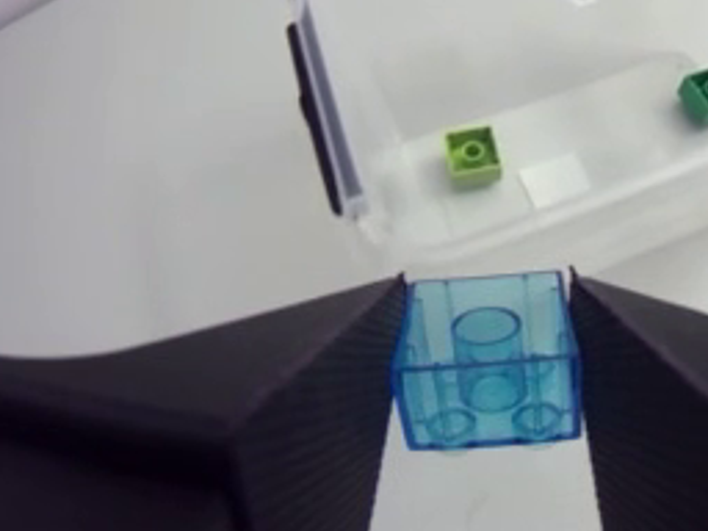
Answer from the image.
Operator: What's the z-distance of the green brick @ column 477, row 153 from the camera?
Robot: around 382 mm
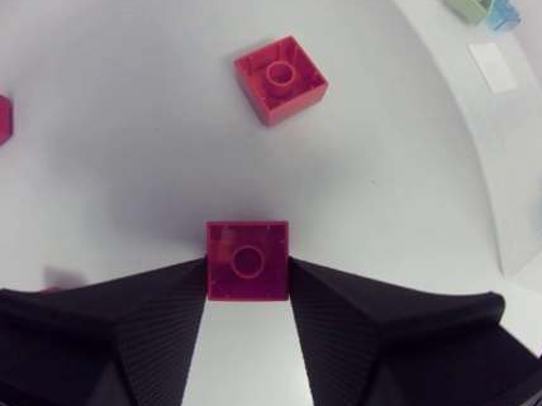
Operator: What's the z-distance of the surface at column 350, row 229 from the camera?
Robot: around 137 mm
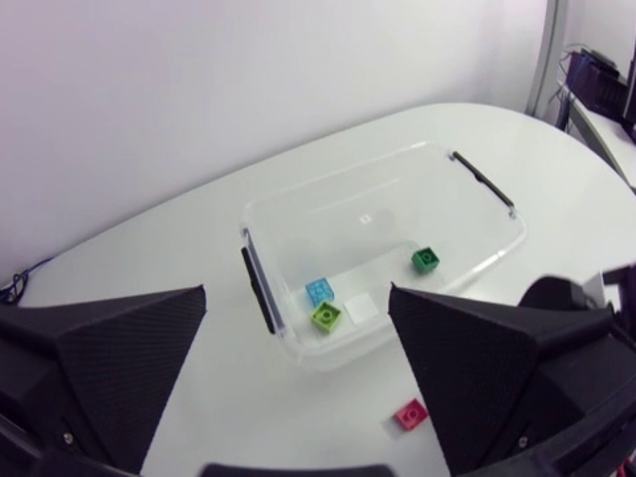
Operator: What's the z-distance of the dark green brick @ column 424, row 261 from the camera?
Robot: around 441 mm
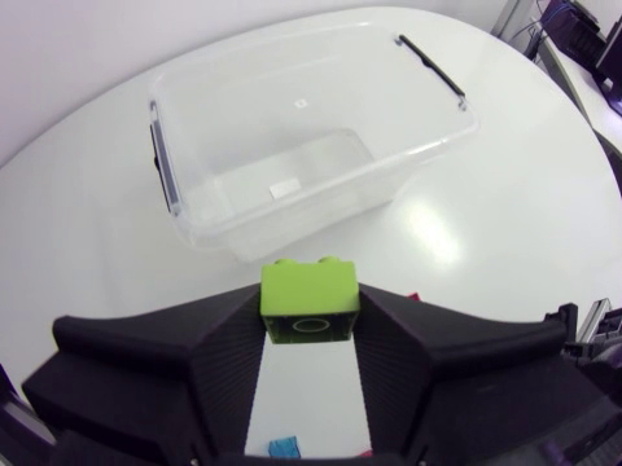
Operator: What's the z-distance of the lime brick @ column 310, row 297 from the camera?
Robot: around 94 mm
